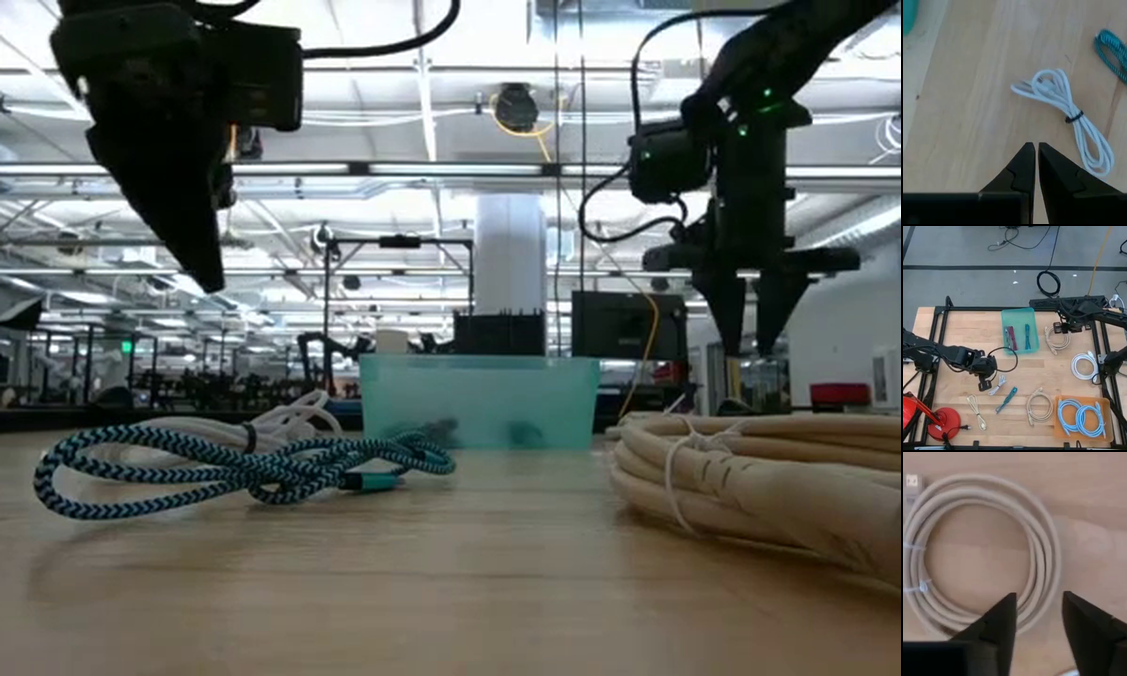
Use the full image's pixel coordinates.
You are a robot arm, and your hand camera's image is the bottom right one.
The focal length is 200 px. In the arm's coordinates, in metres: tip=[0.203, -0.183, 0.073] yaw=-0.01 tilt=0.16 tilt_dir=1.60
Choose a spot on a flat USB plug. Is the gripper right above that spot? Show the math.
Flat USB plug: at (912, 481)
Spot straight below the gripper: (1030, 568)
Error right in the image ≈ -0.102 m
Error up in the image ≈ 0.076 m
Image right, in the arm's axes = (cos(yaw), sin(yaw)) = (cos(-0.01), sin(-0.01)) = (1.000, -0.010)
Image up, in the arm's axes = (-sin(yaw), cos(yaw)) = (0.010, 1.000)
Move = error right × image right + error up × image up = -0.102 × (1.000, -0.010) + 0.076 × (0.010, 1.000) = (-0.101, 0.077) m
Goal = tip + move = (0.203, -0.183) + (-0.101, 0.077) = (0.102, -0.106) m
Length of the move = √((-0.101)² + 0.077²) = 0.127 m
Lined up (within 0.02 m)? 0.127 ≥ 0.02, so no
